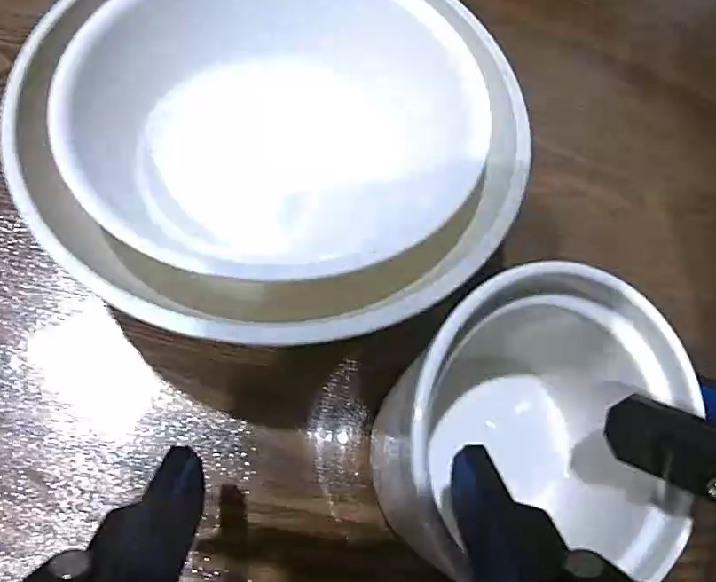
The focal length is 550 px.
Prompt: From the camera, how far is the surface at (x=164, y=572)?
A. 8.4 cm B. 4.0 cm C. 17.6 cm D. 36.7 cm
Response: A

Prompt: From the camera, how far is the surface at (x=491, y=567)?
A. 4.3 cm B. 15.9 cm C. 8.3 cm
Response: C

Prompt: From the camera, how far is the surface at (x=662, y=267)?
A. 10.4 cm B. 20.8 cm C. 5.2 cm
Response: B

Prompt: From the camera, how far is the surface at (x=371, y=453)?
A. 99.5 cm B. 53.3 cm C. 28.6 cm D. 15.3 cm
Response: D

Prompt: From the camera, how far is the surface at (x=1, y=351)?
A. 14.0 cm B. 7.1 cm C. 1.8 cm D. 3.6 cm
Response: A

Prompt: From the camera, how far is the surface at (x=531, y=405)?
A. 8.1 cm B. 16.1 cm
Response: B

